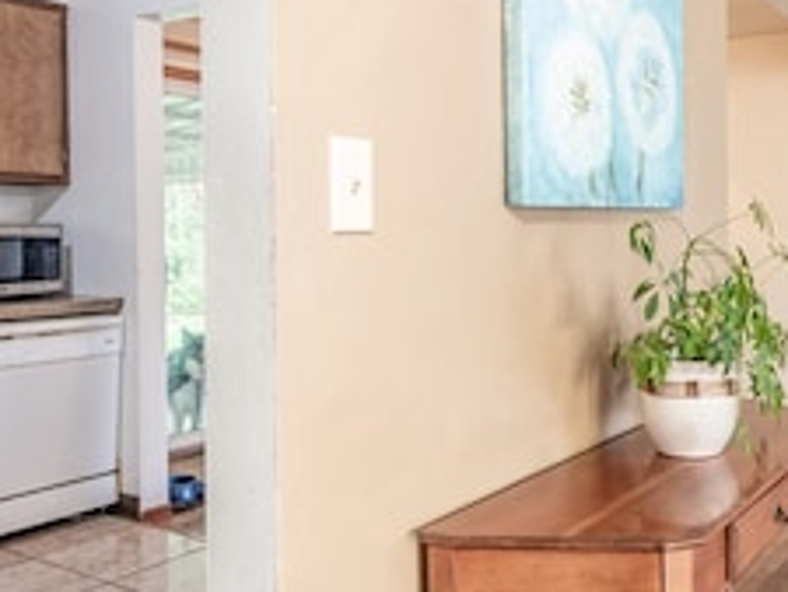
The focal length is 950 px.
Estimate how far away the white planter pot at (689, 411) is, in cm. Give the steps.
Opposite edges: (640, 411), (741, 411)
Physical span ~ 19.7 cm
Span in pixels = 741 - 640 = 101 px
Distance = focal length * physical span / span in pixels = 950 * 19.7 / 101 = 185.3 cm
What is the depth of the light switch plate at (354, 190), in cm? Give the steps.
Opposite edges: (351, 136), (351, 233)
Physical span ~ 13.5 cm
Span in pixels = 233 - 136 = 97 px
Distance = focal length * physical span / span in pixels = 950 * 13.5 / 97 = 132.2 cm
